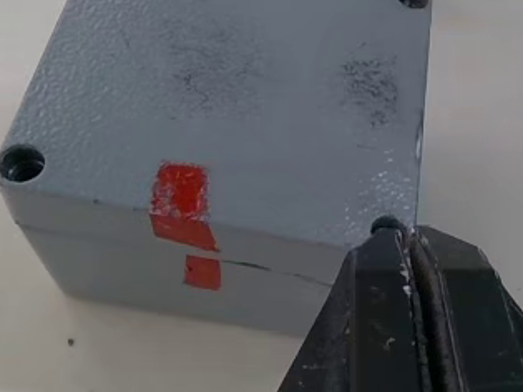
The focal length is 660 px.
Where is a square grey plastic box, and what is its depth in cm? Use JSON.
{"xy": [215, 133], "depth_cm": 12.1}
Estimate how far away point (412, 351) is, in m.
0.067
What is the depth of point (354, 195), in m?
0.120
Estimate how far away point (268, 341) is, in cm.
15.9
